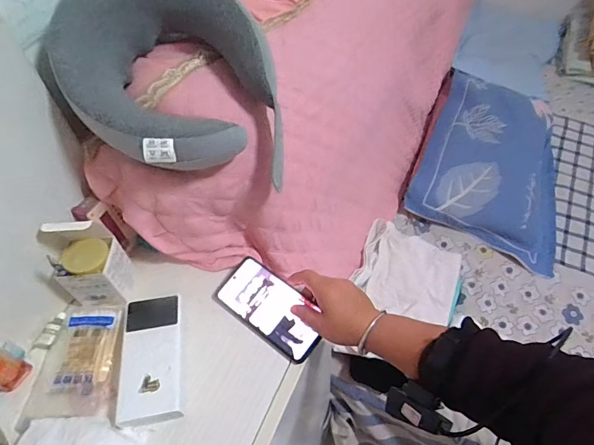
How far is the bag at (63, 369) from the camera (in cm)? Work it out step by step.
Edges: (121, 309), (19, 432)
Real span parallel to the image plane ≈ 19.7 cm
Span in the image = √((121 − 19)² + (432 − 309)²) = 160 px
Focal length ≈ 410 px
Depth = focal length × real span ÷ span in the image = 410 × 19.7 ÷ 160 = 50.5 cm
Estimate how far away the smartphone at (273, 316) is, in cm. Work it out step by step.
Edges: (229, 274), (317, 345)
Real span parallel to the image plane ≈ 15.1 cm
Span in the image = √((317 − 229)² + (345 − 274)²) = 113 px
Depth = focal length × real span ÷ span in the image = 410 × 15.1 ÷ 113 = 54.8 cm
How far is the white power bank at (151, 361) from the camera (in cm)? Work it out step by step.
Edges: (146, 299), (148, 425)
Real span parallel to the image plane ≈ 15.3 cm
Span in the image = √((148 − 146)² + (425 − 299)²) = 126 px
Depth = focal length × real span ÷ span in the image = 410 × 15.3 ÷ 126 = 49.8 cm
